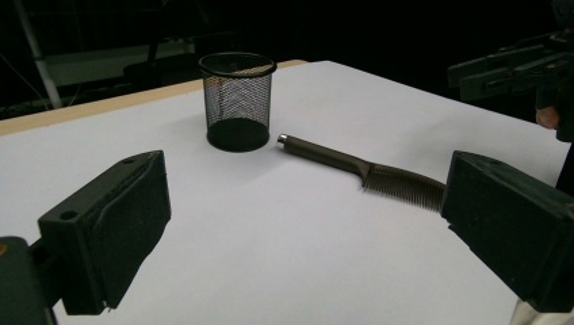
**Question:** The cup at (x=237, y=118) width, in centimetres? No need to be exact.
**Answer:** 8 centimetres

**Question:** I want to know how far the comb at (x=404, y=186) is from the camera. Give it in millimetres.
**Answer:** 325 millimetres

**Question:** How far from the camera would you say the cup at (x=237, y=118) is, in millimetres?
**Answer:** 340 millimetres

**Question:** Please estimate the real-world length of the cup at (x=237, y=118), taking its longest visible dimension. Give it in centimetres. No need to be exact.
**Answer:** 13 centimetres

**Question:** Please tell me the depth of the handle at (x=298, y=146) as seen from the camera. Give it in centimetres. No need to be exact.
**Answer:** 36 centimetres

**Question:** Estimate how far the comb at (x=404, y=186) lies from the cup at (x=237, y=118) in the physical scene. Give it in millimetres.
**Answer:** 203 millimetres

